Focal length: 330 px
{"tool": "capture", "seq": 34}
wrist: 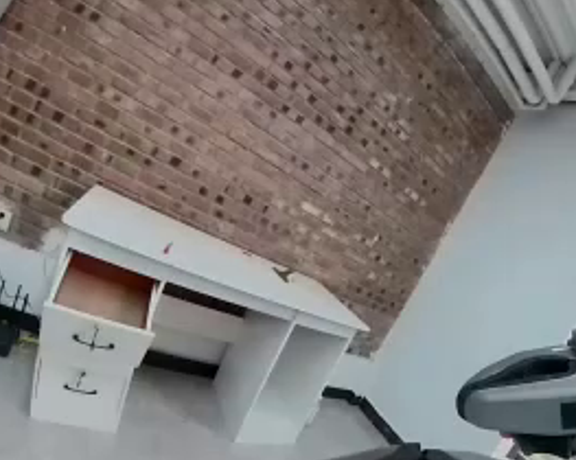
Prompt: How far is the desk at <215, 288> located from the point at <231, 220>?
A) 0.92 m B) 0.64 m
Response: B)

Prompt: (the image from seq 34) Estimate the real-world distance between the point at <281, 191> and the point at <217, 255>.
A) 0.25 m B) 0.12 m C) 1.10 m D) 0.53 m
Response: D)

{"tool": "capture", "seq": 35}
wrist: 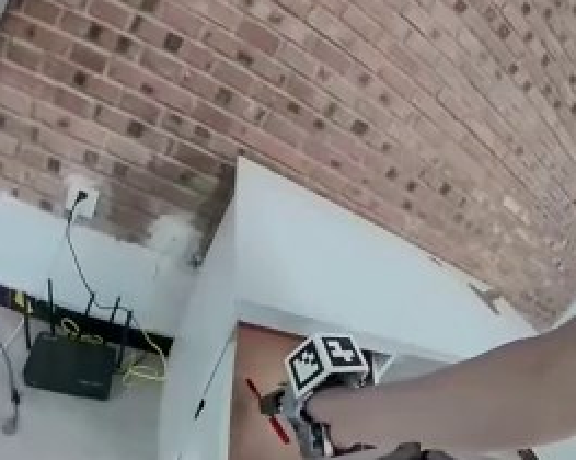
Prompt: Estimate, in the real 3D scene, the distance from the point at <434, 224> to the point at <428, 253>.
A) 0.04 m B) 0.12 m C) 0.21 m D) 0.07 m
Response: B)

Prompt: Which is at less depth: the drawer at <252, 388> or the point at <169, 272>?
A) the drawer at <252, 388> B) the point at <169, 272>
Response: A)

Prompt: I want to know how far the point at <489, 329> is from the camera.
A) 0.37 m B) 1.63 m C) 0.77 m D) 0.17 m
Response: C)

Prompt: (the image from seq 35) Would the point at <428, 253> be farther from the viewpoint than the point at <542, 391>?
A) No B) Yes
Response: B)

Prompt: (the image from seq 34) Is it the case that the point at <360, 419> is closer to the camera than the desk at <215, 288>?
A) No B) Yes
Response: A)

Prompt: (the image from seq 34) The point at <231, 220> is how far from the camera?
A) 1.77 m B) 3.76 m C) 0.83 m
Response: A)

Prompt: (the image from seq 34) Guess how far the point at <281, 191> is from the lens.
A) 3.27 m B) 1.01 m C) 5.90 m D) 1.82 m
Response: D)

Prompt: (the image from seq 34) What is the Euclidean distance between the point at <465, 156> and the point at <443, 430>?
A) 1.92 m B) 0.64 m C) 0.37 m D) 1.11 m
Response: A)

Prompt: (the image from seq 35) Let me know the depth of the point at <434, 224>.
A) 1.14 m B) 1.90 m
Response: A)

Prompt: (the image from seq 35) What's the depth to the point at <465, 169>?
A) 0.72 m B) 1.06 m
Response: B)

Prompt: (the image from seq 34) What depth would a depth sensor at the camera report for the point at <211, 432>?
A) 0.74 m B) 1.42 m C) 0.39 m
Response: B)

